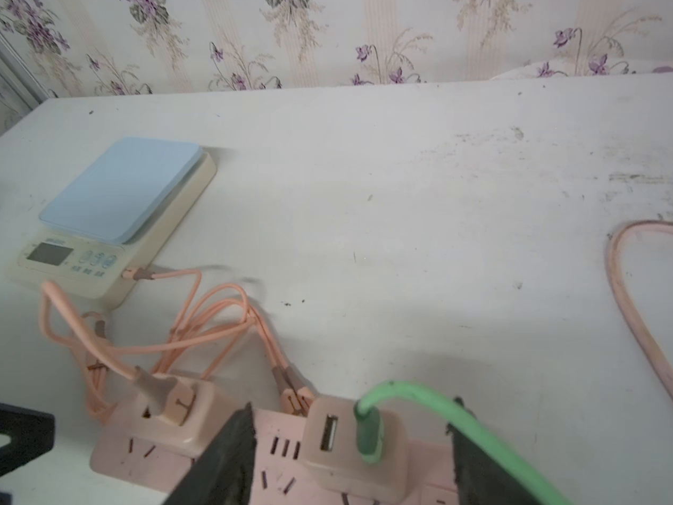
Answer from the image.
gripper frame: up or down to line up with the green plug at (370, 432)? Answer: down
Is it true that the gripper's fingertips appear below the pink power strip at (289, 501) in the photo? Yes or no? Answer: no
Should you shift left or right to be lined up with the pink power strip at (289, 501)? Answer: left
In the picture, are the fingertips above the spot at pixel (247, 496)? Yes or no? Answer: yes
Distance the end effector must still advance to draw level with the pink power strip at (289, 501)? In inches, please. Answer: 1.4 inches
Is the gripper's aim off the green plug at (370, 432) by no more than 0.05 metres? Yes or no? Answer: yes
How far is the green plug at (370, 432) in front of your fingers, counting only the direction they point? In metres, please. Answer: 0.019 metres
